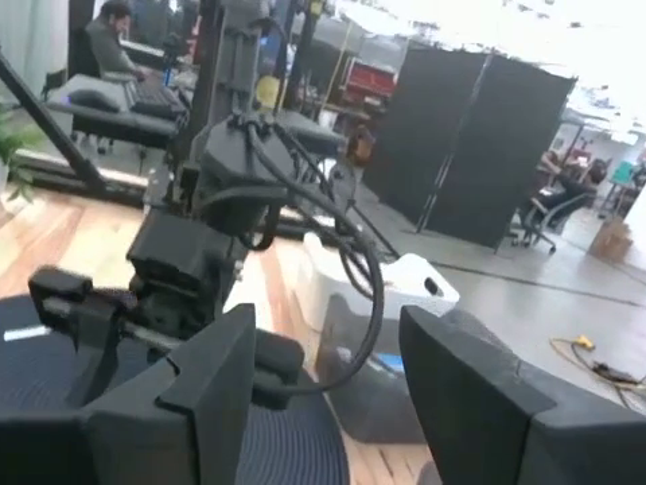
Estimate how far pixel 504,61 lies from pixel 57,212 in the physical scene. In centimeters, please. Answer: 390.5 centimeters.
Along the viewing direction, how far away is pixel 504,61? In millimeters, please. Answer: 3723 millimeters.
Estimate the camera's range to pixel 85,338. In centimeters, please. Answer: 25.9 centimeters.
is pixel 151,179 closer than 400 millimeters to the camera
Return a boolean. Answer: False
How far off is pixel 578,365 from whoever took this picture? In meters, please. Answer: 2.751 meters.
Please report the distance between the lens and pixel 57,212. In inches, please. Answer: 24.0 inches.
